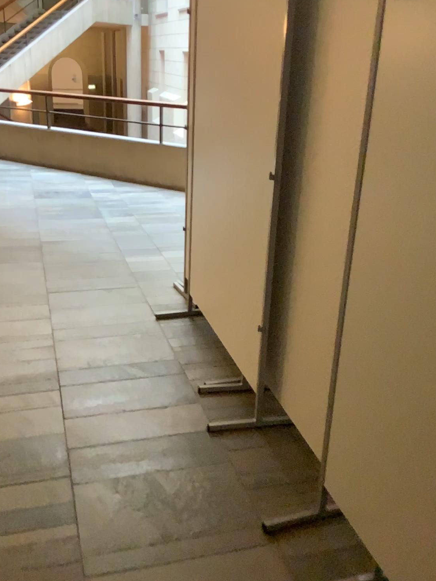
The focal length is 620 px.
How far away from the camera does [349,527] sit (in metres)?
2.04

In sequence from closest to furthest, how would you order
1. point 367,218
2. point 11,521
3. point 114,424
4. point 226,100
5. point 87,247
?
point 367,218
point 11,521
point 114,424
point 226,100
point 87,247

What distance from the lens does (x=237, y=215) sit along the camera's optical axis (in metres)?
2.65

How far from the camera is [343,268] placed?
6.13 ft

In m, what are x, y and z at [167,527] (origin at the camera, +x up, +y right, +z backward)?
(-0.78, -0.17, -2.03)

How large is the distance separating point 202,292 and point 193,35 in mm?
1282

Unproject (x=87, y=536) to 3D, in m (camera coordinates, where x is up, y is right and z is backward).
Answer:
(-0.79, -0.42, -1.97)

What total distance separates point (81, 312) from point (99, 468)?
1.51 meters

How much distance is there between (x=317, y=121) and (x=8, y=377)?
72.9 inches

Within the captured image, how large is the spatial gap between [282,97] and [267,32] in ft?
0.80

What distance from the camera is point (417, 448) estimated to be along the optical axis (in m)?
1.51

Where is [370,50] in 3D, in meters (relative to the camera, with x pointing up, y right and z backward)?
(0.62, 0.39, -1.65)

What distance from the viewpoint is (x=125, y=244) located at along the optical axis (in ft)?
16.3

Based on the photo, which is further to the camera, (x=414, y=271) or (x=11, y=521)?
(x=11, y=521)

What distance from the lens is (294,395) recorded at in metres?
2.38

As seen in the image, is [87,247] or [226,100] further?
[87,247]

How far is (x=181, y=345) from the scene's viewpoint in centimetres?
332

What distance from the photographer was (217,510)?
2124 mm

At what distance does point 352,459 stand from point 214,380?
1.20m

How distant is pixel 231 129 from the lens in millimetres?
2675

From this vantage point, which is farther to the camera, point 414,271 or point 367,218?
point 367,218

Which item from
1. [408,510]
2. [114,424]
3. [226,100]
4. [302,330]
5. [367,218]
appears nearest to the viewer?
[408,510]

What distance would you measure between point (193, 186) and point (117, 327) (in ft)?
2.94
